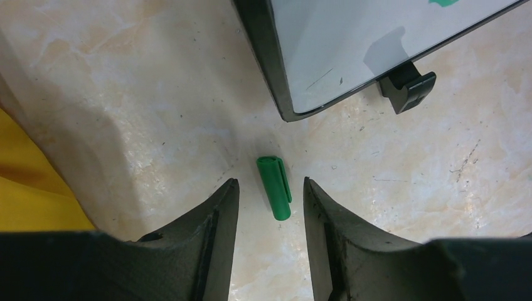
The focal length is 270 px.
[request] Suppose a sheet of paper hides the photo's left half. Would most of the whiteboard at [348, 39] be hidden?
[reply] no
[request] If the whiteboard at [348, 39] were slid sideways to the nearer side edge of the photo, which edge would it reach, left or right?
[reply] right
